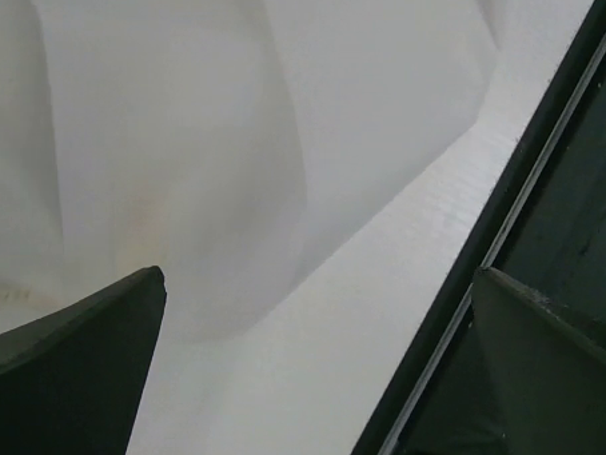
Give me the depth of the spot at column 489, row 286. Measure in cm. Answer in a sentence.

In camera coordinates, the spot at column 489, row 286 has a depth of 13 cm.

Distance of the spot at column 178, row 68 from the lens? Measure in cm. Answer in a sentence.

The depth of the spot at column 178, row 68 is 27 cm.

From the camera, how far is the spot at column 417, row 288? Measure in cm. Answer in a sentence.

From the viewpoint of this photo, the spot at column 417, row 288 is 35 cm away.

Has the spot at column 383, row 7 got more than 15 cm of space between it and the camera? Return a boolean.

True

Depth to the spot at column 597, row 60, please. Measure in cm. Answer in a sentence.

From where the picture was taken, the spot at column 597, row 60 is about 35 cm away.

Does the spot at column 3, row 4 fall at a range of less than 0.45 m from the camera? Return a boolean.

True

